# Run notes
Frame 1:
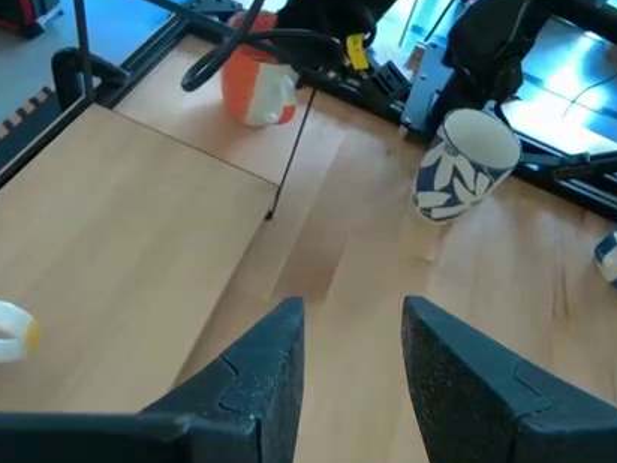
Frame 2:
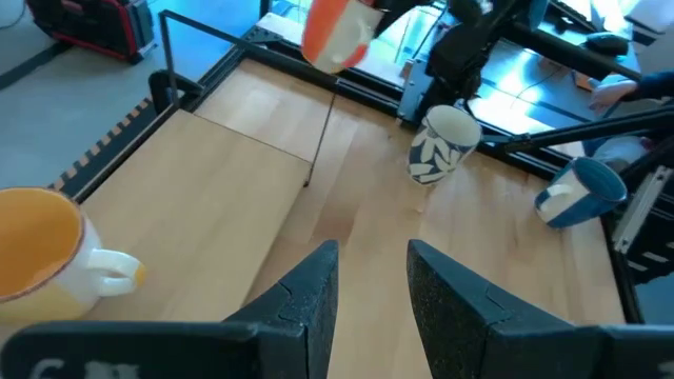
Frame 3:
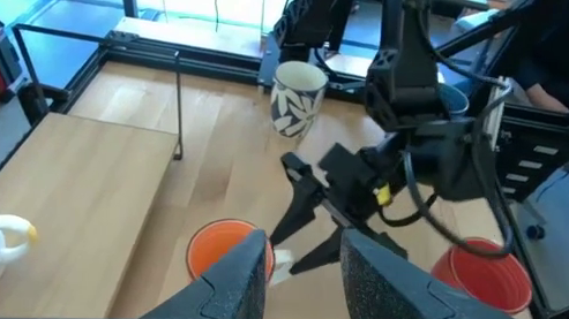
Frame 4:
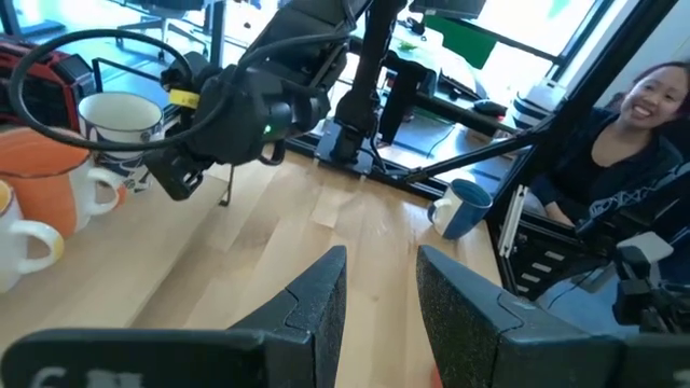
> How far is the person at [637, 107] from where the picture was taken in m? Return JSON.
{"result_m": 1.237}
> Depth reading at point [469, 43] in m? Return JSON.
{"result_m": 3.104}
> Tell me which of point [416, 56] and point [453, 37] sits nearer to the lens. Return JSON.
{"result": "point [416, 56]"}
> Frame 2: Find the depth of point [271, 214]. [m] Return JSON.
{"result_m": 0.396}
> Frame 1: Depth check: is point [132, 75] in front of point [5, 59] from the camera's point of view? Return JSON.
{"result": true}
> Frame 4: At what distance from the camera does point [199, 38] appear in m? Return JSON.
{"result_m": 3.004}
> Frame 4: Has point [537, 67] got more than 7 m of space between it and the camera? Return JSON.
{"result": false}
